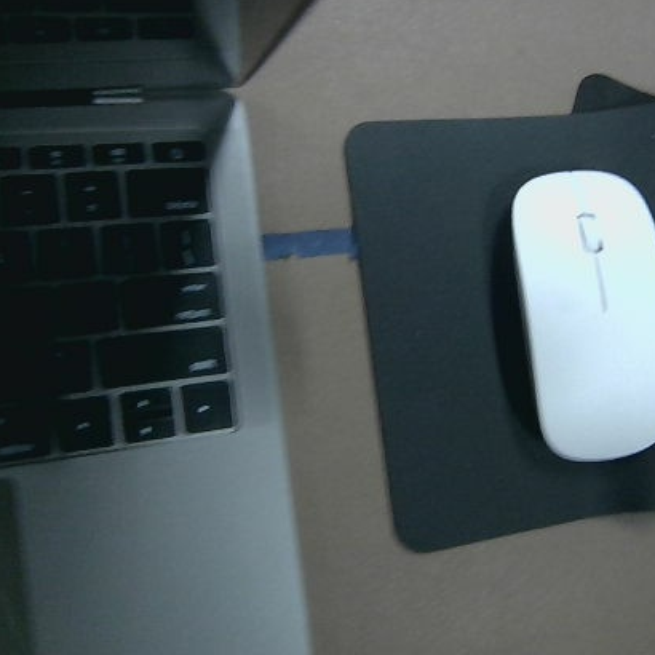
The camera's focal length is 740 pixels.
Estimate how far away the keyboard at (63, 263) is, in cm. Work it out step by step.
Actual span ~ 10.0 cm
Edges: (59, 145), (72, 454)
Span in the image = sqrt((72 - 59)**2 + (454 - 145)**2) = 309 px
Depth = focal length * actual span / span in the image = 740 * 10.0 / 309 = 23.9 cm
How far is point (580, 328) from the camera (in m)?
0.28
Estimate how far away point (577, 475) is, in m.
0.29
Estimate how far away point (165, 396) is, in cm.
24.6
